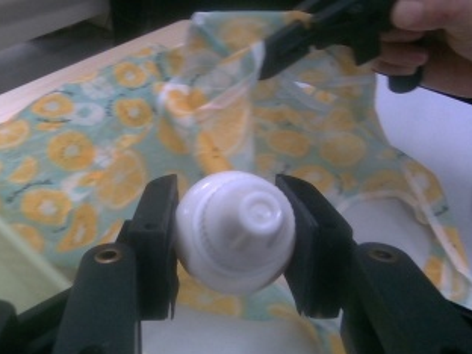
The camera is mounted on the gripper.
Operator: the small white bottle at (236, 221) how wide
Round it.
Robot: That'd be about 3 centimetres.
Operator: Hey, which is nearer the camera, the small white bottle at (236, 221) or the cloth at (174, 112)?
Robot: The small white bottle is the nearer one.
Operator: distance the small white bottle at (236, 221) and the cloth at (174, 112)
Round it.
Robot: Somewhere around 13 centimetres.
